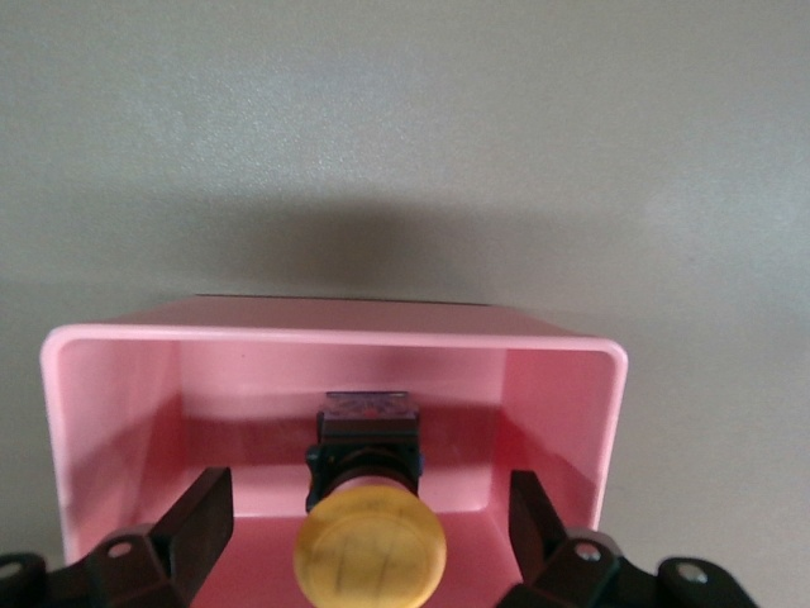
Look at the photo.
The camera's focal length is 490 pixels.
- To bring the pink bin at x=175, y=389 to the middle of the view, should the image content be dragged left or right? Answer in JSON.
- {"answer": "right"}
- Suppose you trimmed away the left half of the picture. Would most of the pink bin at x=175, y=389 remain? Answer in JSON.
- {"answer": "no"}
